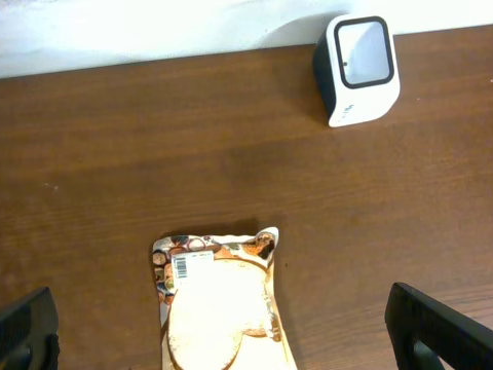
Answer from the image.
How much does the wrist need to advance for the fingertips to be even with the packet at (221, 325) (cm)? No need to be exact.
20 centimetres

